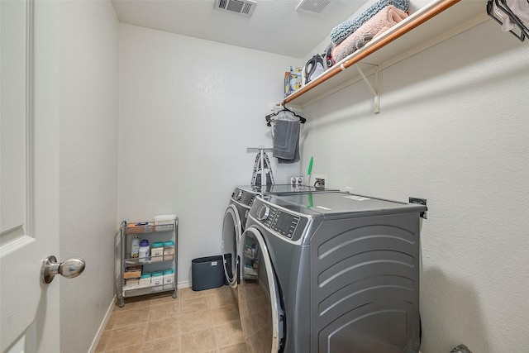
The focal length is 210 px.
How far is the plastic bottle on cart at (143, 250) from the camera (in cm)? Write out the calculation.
Endpoints: (144, 239), (143, 262)
Real size ≈ 21.3 cm
Apparent size = √((144 − 143)² + (262 − 239)²) = 23 px
Distance from the camera = focal length × real size ÷ apparent size = 210 × 21.3 ÷ 23 = 194.5 cm
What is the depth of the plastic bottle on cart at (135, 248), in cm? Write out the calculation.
Endpoints: (136, 236), (133, 258)
Real size ≈ 21.0 cm
Apparent size = √((136 − 133)² + (258 − 236)²) = 22 px
Distance from the camera = focal length × real size ÷ apparent size = 210 × 21.0 ÷ 22 = 200.5 cm
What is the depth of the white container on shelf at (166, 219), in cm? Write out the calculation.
Endpoints: (154, 219), (176, 218)
Real size ≈ 21.5 cm
Apparent size = √((176 − 154)² + (219 − 218)²) = 22 px
Distance from the camera = focal length × real size ÷ apparent size = 210 × 21.5 ÷ 22 = 205.2 cm
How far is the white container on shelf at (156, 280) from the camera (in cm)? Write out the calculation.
Endpoints: (156, 271), (156, 287)
Real size ≈ 15.0 cm
Apparent size = 287 − 271 = 16 px
Distance from the camera = focal length × real size ÷ apparent size = 210 × 15.0 ÷ 16 = 196.9 cm
